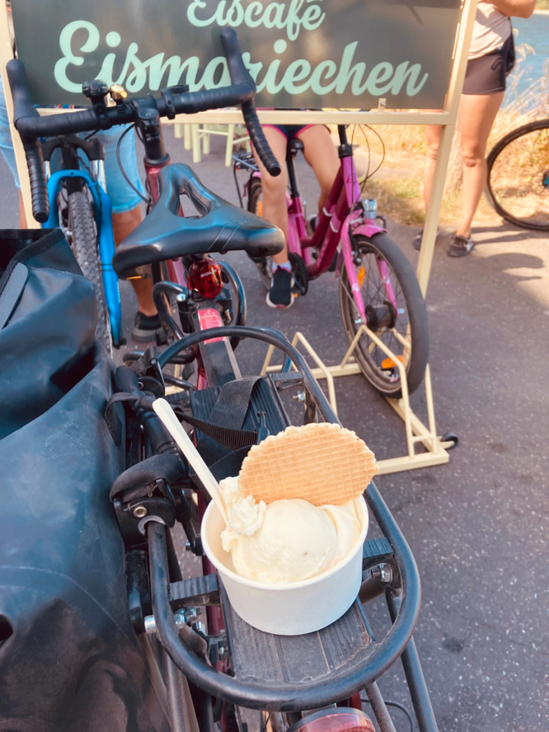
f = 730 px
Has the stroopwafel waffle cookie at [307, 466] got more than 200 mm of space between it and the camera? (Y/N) Y
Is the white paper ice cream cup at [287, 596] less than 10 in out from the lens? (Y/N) N
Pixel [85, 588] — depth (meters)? 0.398 m
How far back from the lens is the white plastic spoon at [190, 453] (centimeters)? 40.5 cm
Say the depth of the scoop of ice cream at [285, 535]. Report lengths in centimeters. 39.8 cm
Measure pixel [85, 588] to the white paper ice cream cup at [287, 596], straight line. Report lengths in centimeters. 11.0 cm
